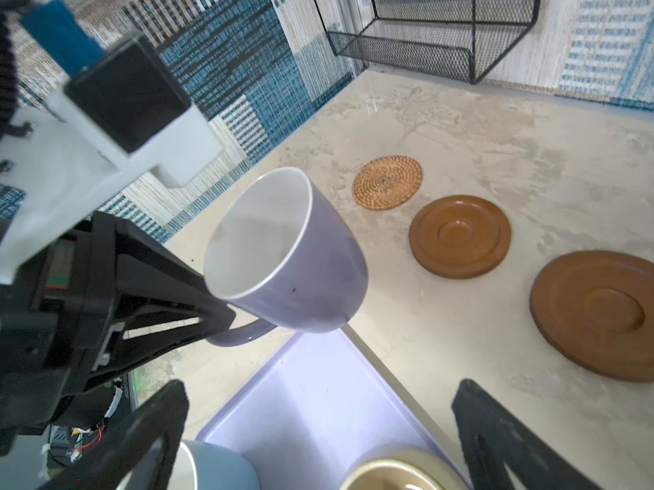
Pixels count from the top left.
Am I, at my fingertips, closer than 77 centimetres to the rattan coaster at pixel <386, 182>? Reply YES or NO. YES
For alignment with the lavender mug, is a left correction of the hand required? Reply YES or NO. YES
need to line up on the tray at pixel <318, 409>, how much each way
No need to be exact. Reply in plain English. You'd go 0 centimetres right and 19 centimetres down.
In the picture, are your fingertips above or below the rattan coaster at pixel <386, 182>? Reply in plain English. The fingertips appear below the rattan coaster at pixel <386, 182> in the picture.
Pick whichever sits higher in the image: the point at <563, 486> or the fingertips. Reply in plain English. The fingertips are higher in the image.
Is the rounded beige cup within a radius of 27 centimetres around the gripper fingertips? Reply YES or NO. YES
